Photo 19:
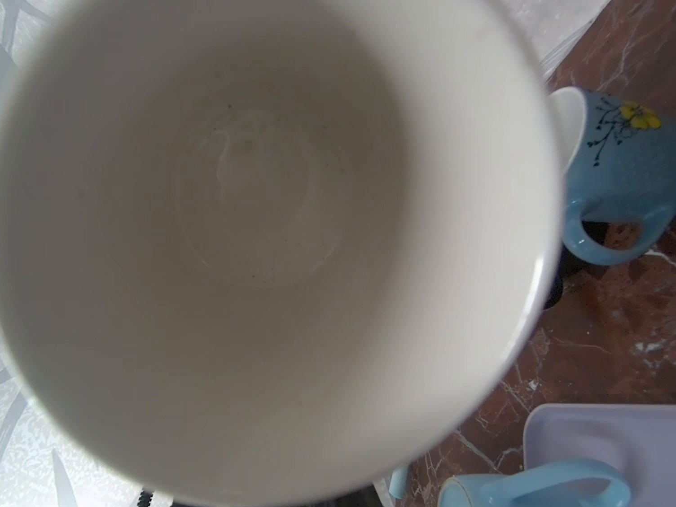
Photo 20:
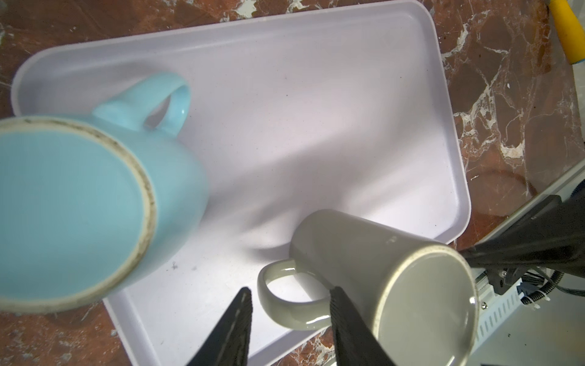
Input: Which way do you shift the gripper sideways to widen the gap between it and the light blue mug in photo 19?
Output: Left.
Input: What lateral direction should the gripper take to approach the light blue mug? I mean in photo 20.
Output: Left.
